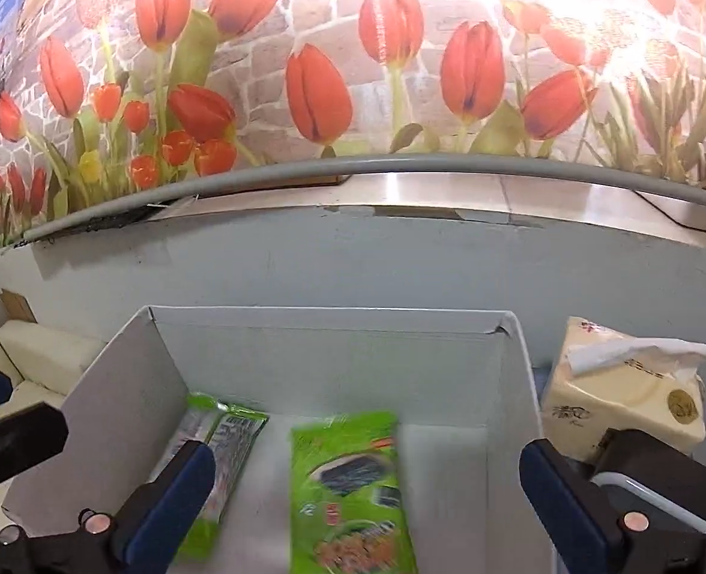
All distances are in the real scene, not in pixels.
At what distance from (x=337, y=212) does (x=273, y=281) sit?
0.133 metres

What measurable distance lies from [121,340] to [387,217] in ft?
0.927

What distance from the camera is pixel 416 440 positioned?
0.275m

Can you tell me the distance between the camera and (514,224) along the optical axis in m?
0.350

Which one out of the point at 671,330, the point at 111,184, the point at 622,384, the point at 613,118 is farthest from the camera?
the point at 111,184

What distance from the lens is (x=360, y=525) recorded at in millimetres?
192

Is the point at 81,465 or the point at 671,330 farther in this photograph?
the point at 671,330

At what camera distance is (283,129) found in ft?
1.139

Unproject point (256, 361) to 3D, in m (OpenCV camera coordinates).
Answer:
(-0.077, 0.058, 0.283)

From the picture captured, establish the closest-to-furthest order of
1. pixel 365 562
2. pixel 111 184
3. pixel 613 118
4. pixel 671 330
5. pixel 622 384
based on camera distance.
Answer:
pixel 365 562 < pixel 622 384 < pixel 613 118 < pixel 671 330 < pixel 111 184

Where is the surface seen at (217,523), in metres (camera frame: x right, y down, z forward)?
(-0.105, 0.173, 0.222)

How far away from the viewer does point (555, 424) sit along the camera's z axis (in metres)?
0.230

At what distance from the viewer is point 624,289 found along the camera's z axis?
333 millimetres

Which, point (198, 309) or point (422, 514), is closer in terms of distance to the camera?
point (422, 514)

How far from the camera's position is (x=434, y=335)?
23.7 centimetres

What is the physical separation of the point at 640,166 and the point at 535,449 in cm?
35.9

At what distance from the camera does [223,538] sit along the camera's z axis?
21.3cm

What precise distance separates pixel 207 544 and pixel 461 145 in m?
0.402

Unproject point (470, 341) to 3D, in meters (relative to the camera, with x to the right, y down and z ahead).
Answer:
(0.078, 0.035, 0.233)

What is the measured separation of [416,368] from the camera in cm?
25.2

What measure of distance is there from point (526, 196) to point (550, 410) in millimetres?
262

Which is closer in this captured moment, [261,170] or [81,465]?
[81,465]

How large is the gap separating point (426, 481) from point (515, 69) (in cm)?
35.8
